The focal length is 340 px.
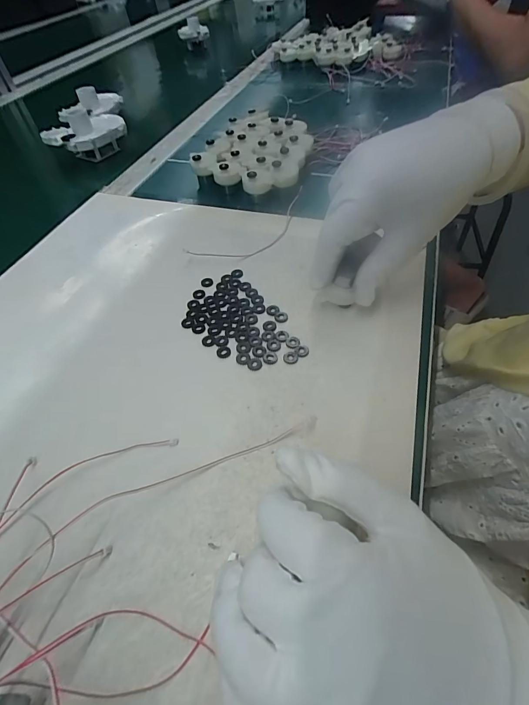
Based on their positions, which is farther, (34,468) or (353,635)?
(34,468)

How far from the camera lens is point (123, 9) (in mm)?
1321

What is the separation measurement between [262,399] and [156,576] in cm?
11.5

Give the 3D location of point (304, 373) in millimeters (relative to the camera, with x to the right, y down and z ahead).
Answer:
(28, 15, 245)

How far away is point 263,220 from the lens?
1.203ft

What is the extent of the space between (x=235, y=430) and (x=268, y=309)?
107 mm

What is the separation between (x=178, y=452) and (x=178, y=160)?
0.41 m

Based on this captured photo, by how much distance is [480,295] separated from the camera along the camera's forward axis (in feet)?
3.64

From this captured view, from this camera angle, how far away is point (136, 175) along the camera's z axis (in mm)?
436

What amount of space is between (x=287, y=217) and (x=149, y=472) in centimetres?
28.1

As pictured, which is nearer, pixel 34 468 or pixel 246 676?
pixel 246 676

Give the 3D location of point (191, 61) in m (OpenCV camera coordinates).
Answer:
(-0.171, -0.682, 0.807)

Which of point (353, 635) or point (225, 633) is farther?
point (225, 633)

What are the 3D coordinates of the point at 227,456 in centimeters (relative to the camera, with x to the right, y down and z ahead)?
(-2.3, 6.4, 21.2)

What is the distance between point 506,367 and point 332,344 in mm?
130

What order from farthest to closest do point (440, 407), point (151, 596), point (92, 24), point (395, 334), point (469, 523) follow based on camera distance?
point (92, 24) → point (440, 407) → point (469, 523) → point (395, 334) → point (151, 596)

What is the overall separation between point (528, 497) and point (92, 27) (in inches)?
71.45

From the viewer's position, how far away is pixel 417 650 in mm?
115

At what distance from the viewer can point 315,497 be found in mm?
155

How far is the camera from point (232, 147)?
0.42 meters

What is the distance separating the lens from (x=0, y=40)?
100.7cm

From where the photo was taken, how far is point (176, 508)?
0.20m

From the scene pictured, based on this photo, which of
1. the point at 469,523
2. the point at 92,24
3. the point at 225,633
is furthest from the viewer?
the point at 92,24
